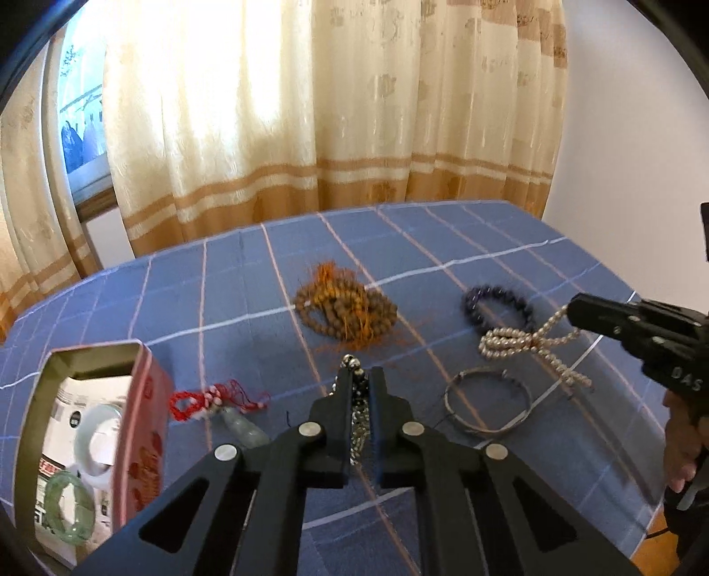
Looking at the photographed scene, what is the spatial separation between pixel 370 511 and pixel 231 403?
0.389 feet

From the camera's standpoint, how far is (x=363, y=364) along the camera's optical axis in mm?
206

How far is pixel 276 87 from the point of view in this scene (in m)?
0.506

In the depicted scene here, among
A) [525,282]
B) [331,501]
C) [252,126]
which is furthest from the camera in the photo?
[252,126]

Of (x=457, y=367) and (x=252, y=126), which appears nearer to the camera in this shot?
(x=457, y=367)

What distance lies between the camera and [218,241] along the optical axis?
1.129 ft

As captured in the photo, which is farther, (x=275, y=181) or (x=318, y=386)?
(x=275, y=181)

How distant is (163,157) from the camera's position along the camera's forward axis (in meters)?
0.492

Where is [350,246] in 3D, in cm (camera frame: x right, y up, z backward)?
(-0.8, 7.6, -34.1)

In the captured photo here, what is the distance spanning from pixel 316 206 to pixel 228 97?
1.305ft

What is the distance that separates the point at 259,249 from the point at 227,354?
0.561 feet

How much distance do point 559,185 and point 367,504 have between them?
5.699 ft

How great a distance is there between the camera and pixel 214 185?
567 mm

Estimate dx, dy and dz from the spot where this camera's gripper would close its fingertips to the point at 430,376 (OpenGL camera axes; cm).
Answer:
(5.6, -1.8, -6.6)

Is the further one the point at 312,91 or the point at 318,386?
the point at 312,91

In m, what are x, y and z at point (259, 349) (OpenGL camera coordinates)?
(-0.081, -0.036, -0.213)

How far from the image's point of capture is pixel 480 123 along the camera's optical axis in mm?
800

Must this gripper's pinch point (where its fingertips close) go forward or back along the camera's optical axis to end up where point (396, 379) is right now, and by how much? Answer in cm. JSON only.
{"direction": "forward", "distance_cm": 6.5}

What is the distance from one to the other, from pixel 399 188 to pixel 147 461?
2.765 ft

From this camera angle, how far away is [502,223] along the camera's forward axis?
1.423ft

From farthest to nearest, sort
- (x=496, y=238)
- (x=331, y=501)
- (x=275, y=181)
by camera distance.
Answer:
(x=275, y=181) > (x=496, y=238) > (x=331, y=501)

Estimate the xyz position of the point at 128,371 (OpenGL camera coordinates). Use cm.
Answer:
(-19.5, -5.6, -16.7)

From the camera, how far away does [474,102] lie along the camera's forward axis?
71.9cm

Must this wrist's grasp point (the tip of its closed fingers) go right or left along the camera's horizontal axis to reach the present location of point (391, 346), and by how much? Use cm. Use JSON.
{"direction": "right", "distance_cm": 2.9}

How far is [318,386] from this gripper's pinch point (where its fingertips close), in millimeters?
69

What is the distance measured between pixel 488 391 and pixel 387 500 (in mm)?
111

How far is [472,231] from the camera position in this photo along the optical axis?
15.57 inches
